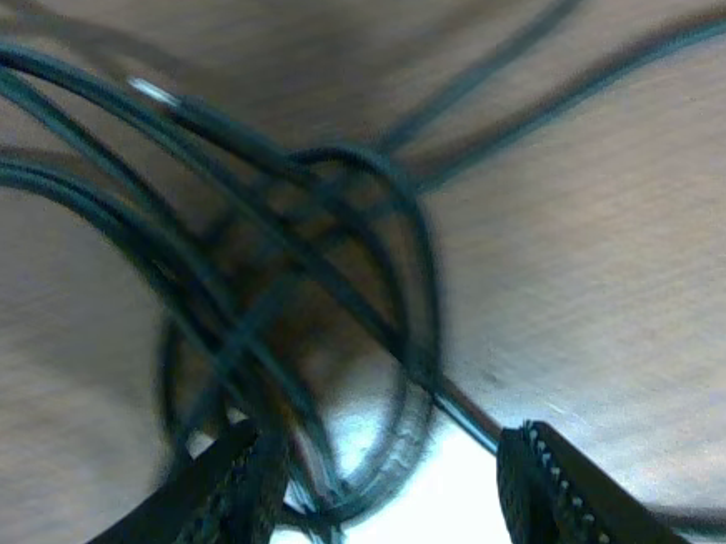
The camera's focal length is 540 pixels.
Looking at this photo, what's the depth of point (72, 265)?

5.4 inches

If I'm looking through this camera, how far away is point (375, 140)?

5.5 inches

I'd like the distance from the camera to point (197, 232).

5.4 inches

how far away is point (457, 398) from the camera in this shot

5.6 inches

Say the depth of point (307, 286).

5.5 inches

What's the distance from my viewpoint to point (423, 202)?

5.5 inches

